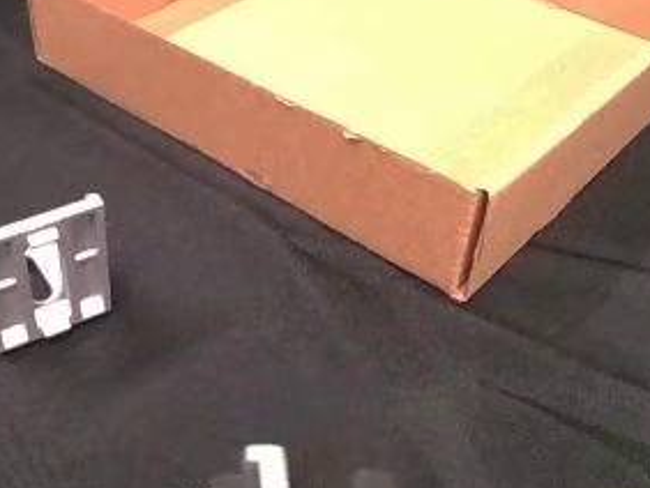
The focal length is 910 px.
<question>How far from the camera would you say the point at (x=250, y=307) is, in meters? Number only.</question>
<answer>0.258</answer>
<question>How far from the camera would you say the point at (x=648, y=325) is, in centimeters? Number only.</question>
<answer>27.1</answer>
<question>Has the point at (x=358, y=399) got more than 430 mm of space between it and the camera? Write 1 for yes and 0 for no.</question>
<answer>0</answer>
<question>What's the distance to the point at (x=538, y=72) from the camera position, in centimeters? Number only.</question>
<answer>37.3</answer>
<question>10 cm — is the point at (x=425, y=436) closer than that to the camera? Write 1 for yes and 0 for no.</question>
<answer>0</answer>
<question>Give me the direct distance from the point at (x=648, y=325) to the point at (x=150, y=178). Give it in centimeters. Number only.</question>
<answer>15.9</answer>
